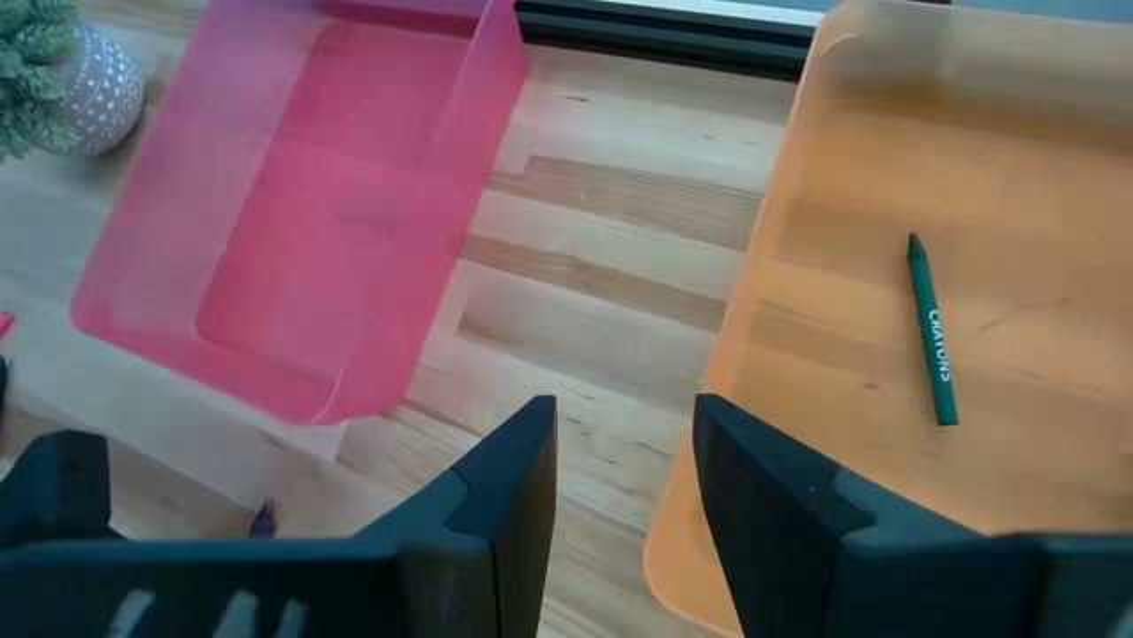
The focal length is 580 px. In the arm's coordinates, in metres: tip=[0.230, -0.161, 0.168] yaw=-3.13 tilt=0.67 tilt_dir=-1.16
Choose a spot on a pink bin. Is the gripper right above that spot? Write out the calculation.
Pink bin: at (339, 197)
Going straight down, the gripper lands at: (709, 450)
Gap right in the image ≈ -0.220 m
Gap up in the image ≈ 0.156 m
Image right, in the arm's axes = (cos(yaw), sin(yaw)) = (cos(-3.13), sin(-3.13)) = (-1.000, -0.012)
Image up, in the arm's axes = (-sin(yaw), cos(yaw)) = (0.012, -1.000)
Move = gap right × image right + gap up × image up = -0.220 × (-1.000, -0.012) + 0.156 × (0.012, -1.000) = (0.222, -0.153) m
Target = tip + move = (0.230, -0.161) + (0.222, -0.153) = (0.452, -0.314) m
Distance to move = √(0.222² + (-0.153)²) = 0.270 m
Lined up (within 0.02 m)? 0.270 ≥ 0.02, so no
